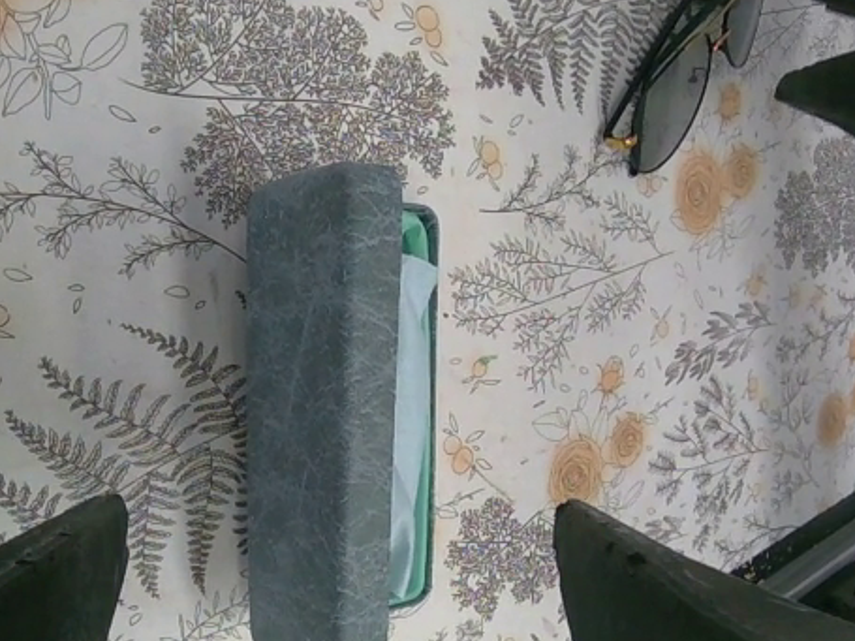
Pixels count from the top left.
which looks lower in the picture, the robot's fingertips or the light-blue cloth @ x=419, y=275 the robot's fingertips
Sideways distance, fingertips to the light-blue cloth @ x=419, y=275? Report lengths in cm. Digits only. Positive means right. 3
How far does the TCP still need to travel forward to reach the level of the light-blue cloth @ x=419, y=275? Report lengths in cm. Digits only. 14
